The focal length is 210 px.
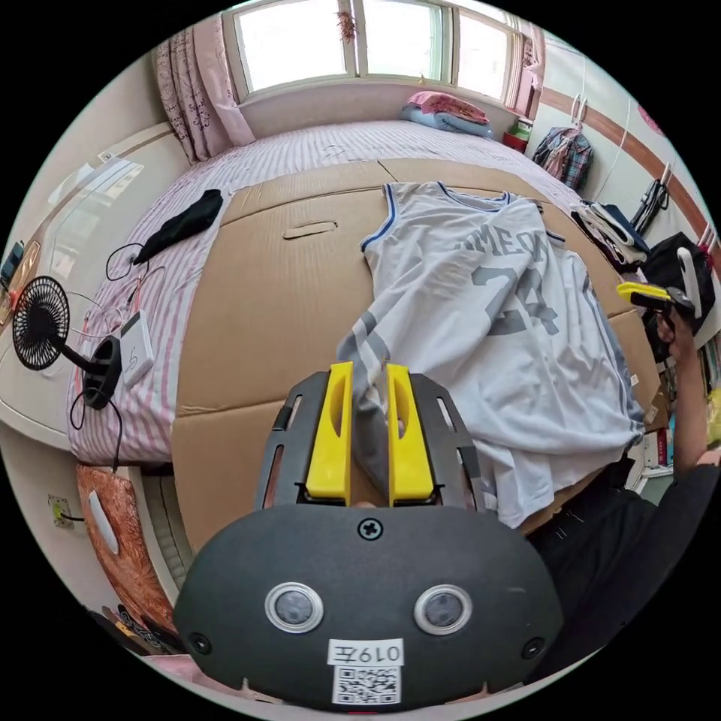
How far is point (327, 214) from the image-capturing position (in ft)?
1.174

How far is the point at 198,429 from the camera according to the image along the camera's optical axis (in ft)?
0.692

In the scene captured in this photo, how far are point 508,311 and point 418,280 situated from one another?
137mm

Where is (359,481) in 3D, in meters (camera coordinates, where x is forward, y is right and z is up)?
(0.190, -0.004, -0.115)

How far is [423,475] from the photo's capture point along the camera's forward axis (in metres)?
0.065

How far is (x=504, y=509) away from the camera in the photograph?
16.5cm

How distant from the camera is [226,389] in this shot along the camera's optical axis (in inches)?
9.09

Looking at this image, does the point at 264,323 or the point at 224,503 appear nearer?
the point at 224,503

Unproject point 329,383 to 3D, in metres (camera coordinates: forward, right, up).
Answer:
(0.104, -0.017, -0.009)

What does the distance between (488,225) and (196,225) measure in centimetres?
71.0

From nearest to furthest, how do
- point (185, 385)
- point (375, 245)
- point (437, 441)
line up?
1. point (437, 441)
2. point (185, 385)
3. point (375, 245)

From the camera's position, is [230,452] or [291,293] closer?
[230,452]

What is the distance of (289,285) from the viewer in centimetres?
28.7

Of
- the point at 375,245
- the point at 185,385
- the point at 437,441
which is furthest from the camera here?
the point at 375,245

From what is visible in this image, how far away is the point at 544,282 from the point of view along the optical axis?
0.273 meters

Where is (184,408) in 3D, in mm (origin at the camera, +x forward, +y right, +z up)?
(221, -243, -59)

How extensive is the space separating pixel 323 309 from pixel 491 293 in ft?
0.791

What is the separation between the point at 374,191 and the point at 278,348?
0.427 m

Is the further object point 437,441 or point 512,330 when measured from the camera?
point 512,330

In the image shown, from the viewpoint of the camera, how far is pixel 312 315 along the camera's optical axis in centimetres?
26.6

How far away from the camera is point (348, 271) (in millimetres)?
293

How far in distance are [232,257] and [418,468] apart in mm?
444

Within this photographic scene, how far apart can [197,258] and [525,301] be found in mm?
643
